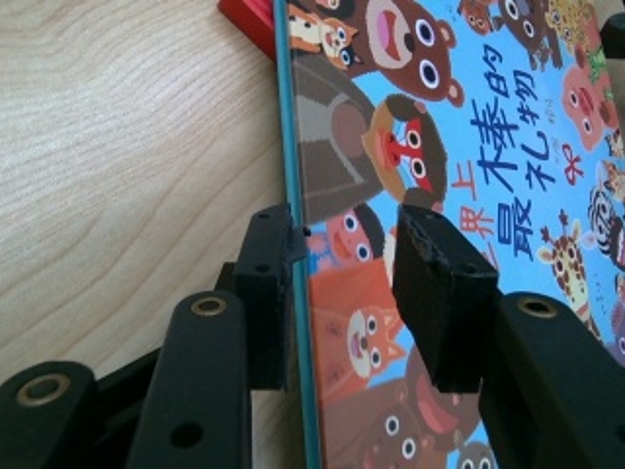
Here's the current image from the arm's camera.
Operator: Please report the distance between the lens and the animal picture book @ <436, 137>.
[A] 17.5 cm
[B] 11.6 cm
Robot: A
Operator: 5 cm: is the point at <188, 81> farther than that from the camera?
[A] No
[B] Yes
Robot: B
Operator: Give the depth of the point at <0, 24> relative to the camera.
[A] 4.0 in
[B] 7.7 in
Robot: A
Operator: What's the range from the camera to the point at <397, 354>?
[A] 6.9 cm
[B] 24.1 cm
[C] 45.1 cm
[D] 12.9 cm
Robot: D
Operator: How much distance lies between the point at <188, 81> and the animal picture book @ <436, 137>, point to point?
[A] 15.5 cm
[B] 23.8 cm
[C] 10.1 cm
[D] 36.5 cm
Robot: C
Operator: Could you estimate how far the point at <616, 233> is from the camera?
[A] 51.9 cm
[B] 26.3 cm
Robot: B
